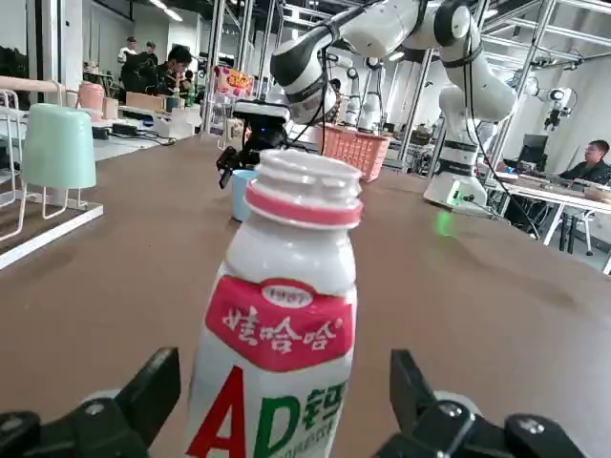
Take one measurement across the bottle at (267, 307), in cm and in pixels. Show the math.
Real size: about 5.1 cm
Opposite edges: (210, 298), (355, 322)
Size in pixels = sqrt((355 - 210)^2 + (322 - 298)^2) = 147 px
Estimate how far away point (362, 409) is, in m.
0.29
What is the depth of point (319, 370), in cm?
12.4
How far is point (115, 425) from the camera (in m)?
0.09
